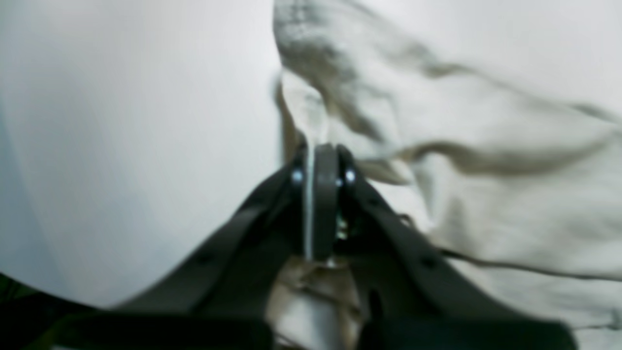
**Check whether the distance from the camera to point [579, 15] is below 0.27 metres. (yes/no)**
yes

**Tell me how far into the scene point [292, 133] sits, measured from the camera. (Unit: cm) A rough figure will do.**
about 15 centimetres

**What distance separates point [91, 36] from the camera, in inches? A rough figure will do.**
about 6 inches

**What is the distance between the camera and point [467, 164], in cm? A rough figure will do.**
about 14 centimetres

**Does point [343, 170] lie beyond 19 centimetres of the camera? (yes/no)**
no

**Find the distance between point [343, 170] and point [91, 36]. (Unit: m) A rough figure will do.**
about 0.17 metres

